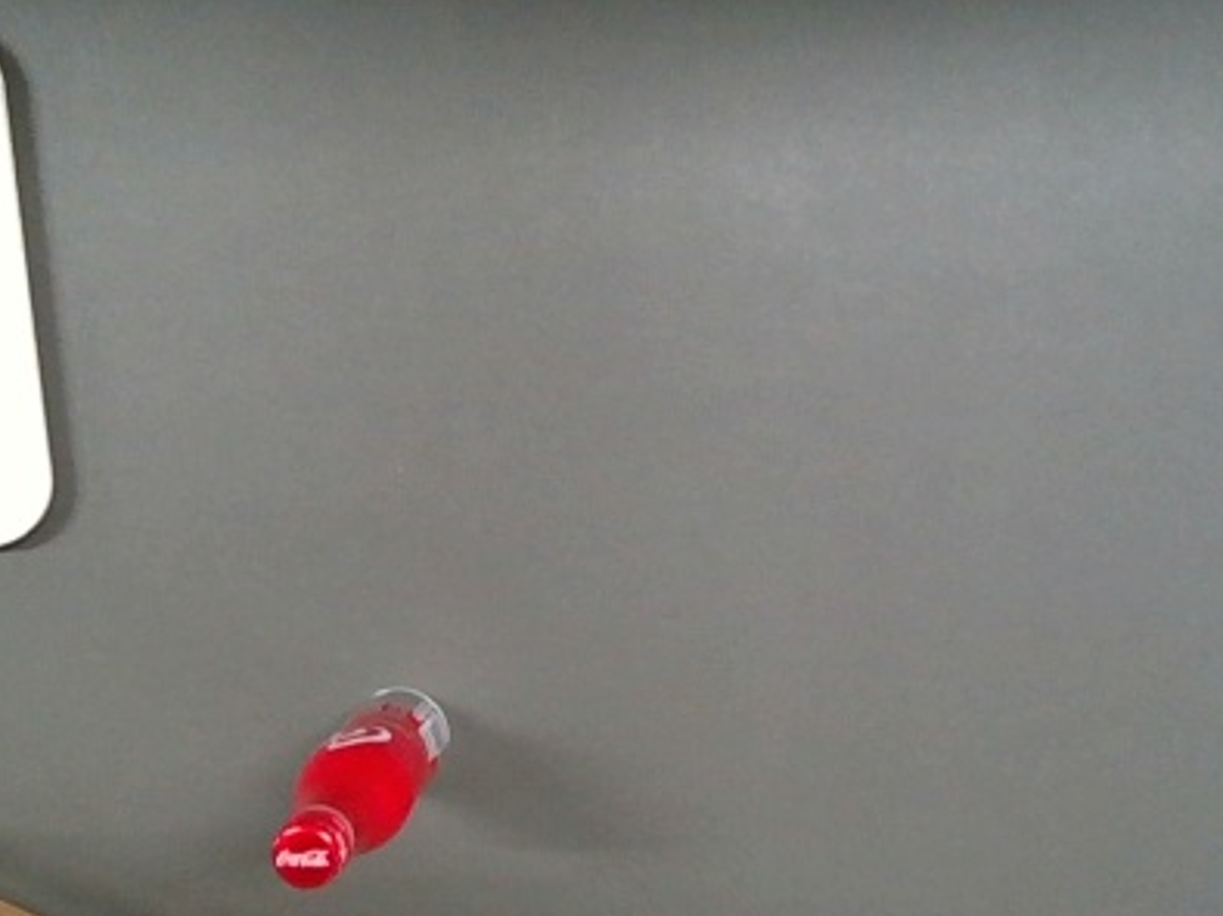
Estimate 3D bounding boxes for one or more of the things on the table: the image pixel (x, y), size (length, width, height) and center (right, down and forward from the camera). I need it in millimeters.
red Coca-Cola bottle: [361, 787]; [55, 48, 166]; [-111, 145, 551] mm

